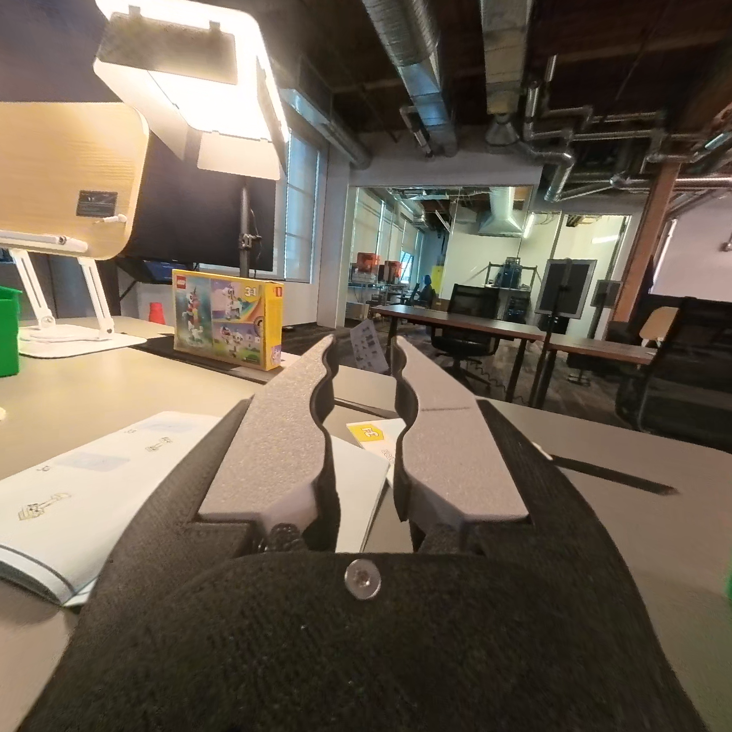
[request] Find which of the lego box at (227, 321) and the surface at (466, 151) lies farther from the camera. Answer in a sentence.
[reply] Looking at the lego box at (227, 321) and the surface at (466, 151), the one further back is the surface at (466, 151).
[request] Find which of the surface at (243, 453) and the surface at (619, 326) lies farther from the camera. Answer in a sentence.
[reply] Looking at the surface at (243, 453) and the surface at (619, 326), the one further back is the surface at (619, 326).
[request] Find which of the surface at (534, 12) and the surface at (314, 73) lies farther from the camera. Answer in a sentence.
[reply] Looking at the surface at (534, 12) and the surface at (314, 73), the one further back is the surface at (314, 73).
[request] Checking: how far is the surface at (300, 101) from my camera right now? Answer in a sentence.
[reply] In this image, the depth of the surface at (300, 101) is roughly 341 centimeters.
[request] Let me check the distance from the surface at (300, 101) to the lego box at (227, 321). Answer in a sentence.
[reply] The vector from the surface at (300, 101) to the lego box at (227, 321) has a length of 411 centimeters.
